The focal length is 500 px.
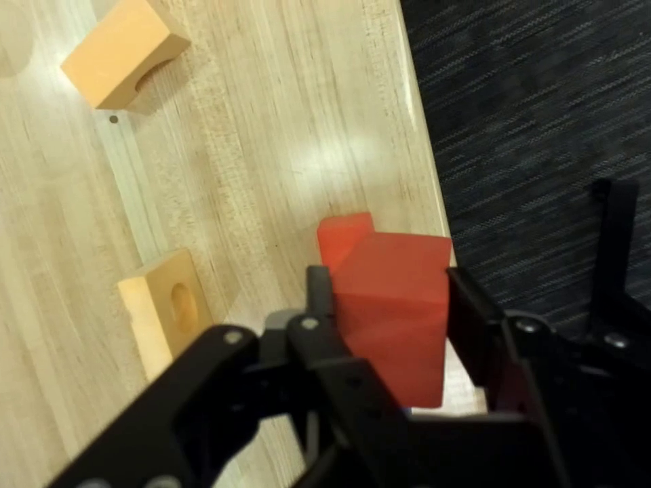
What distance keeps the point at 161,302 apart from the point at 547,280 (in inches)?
49.28

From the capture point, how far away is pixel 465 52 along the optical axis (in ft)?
4.11

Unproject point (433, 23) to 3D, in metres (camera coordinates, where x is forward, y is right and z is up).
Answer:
(1.249, 0.267, 0.548)

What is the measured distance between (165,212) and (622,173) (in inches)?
48.83

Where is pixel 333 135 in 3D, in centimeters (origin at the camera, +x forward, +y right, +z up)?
(35.3, 0.5, 7.7)

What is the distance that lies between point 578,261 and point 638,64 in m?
0.49

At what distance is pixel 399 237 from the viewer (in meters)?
0.20

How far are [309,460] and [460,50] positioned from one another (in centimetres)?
130.6

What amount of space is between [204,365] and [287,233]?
0.886 feet

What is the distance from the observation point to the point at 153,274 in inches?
12.70

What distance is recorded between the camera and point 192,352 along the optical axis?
4.30 inches

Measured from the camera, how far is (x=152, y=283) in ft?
1.04

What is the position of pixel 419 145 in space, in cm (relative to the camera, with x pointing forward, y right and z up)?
(34.7, 6.4, 6.8)

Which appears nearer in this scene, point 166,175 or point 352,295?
point 352,295

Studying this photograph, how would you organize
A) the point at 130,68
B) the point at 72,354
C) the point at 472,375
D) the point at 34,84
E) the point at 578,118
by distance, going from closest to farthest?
the point at 472,375
the point at 130,68
the point at 34,84
the point at 72,354
the point at 578,118

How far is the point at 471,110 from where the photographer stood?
1284mm

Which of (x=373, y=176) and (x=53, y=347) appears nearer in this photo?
(x=373, y=176)

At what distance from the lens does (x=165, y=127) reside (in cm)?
36.7

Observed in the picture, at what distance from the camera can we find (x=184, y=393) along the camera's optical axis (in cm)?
9.5

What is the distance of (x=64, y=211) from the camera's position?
392mm

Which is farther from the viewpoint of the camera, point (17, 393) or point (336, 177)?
point (17, 393)

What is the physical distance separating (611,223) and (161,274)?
1.22 meters

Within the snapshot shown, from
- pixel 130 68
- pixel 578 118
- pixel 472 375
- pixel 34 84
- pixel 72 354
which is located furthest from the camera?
pixel 578 118
